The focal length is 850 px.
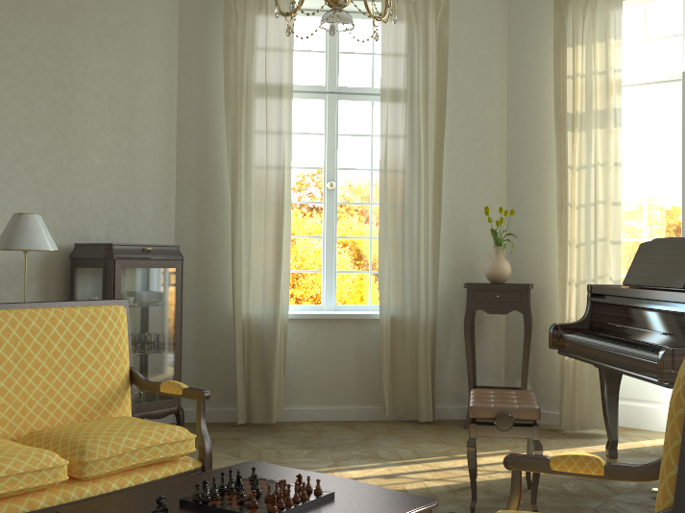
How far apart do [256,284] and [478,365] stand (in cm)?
194

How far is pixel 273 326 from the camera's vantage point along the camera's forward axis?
21.5 feet

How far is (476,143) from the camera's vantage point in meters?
7.00

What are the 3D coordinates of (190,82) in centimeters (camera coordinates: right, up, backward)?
(-120, 138, -676)

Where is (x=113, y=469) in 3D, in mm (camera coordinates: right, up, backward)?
(-896, -834, -3386)

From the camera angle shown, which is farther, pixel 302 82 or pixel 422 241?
pixel 302 82

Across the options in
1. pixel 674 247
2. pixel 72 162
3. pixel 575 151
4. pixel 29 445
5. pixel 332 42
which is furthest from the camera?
pixel 332 42

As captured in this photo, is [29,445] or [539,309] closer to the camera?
[29,445]

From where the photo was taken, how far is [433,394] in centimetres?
680

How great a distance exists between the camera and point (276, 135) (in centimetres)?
664

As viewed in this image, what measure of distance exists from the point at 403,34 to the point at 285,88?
105 centimetres

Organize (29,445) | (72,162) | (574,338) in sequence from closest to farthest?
(29,445), (574,338), (72,162)

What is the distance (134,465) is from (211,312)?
3337 mm

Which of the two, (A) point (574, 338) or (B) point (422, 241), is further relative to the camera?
(B) point (422, 241)

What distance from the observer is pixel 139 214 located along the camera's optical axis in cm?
649

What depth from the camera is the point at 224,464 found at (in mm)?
5390

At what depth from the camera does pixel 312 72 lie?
718 centimetres

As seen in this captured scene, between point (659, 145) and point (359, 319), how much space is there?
272 centimetres

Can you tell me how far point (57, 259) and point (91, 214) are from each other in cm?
42

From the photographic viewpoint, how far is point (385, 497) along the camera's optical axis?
2.88 m

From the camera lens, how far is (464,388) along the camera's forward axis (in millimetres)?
6983

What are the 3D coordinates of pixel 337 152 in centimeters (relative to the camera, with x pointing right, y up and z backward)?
(-4, 88, -718)

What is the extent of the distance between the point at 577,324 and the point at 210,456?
2562mm
